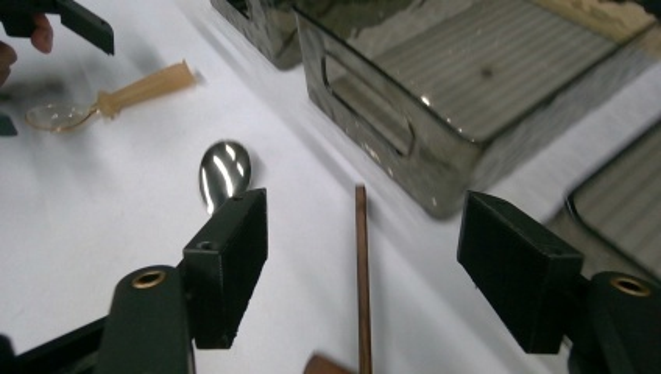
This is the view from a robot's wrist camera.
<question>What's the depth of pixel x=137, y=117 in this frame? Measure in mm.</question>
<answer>~279 mm.</answer>
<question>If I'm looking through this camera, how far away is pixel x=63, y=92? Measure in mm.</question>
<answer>~305 mm.</answer>
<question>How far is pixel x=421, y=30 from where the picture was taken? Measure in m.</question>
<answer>~0.308 m.</answer>
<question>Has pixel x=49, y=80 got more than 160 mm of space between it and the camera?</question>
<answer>Yes.</answer>
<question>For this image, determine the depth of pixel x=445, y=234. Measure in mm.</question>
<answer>~202 mm.</answer>
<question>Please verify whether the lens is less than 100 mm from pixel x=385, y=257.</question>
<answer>No.</answer>
